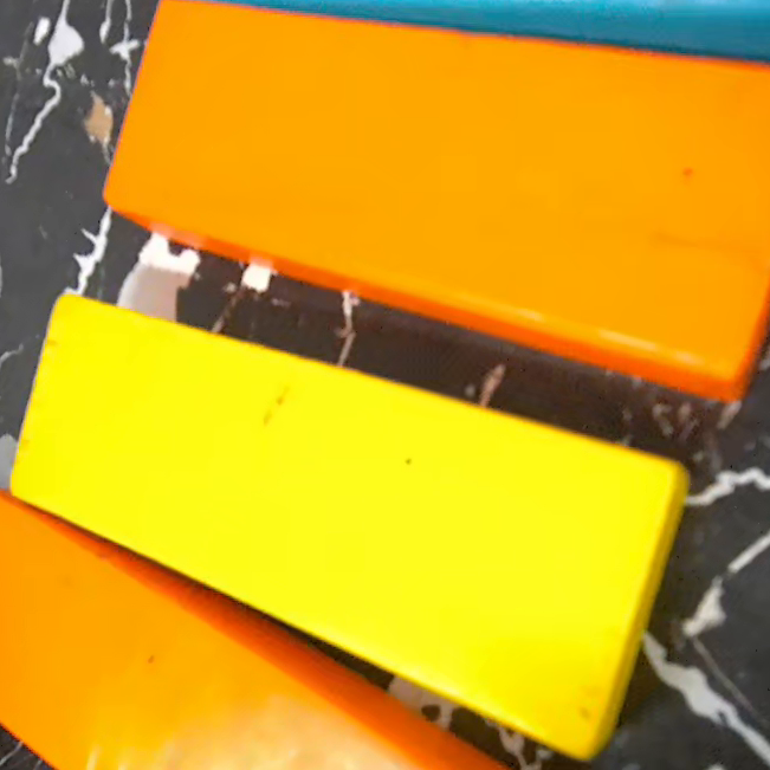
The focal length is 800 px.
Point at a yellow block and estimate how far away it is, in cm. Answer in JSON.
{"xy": [438, 532], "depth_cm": 8.5}
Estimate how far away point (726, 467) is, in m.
0.089
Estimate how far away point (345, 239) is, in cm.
9.6
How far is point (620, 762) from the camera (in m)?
0.091
